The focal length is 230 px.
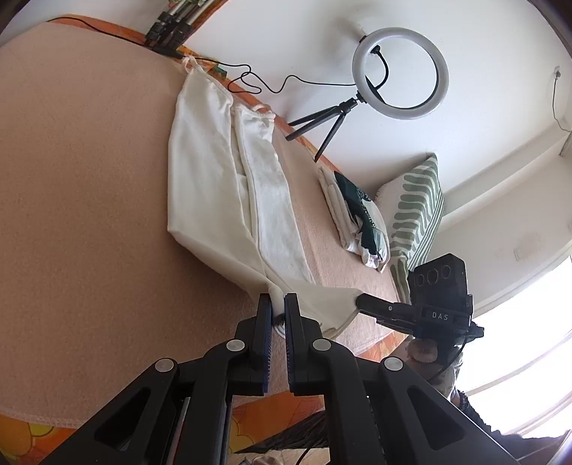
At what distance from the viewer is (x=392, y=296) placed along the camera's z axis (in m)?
0.65

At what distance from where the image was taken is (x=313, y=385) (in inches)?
2.54

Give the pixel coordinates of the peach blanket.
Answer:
(76, 178)

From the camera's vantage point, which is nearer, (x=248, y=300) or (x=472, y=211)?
(x=248, y=300)

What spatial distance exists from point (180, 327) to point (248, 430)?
0.11 metres

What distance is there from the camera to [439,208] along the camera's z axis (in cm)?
114.0

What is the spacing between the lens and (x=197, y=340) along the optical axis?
15.0 cm

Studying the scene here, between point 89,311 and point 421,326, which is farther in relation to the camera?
point 421,326

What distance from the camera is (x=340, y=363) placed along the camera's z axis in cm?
6.6

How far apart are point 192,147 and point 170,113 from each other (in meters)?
0.07

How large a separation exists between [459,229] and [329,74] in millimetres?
1548

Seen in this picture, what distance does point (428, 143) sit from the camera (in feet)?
2.63

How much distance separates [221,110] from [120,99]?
16.4 cm

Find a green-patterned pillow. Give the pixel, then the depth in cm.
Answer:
(417, 215), 87.0 cm

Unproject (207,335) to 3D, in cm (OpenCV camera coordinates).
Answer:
(-6.1, 8.0, 15.9)

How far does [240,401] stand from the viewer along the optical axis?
14.8cm

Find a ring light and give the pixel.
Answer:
[401,71]

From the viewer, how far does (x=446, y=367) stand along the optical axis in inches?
7.72

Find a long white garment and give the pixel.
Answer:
(207, 186)

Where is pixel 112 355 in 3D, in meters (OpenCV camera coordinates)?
(-0.107, 0.075, 0.097)

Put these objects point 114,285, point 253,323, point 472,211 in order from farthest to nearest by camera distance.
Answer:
point 472,211, point 114,285, point 253,323
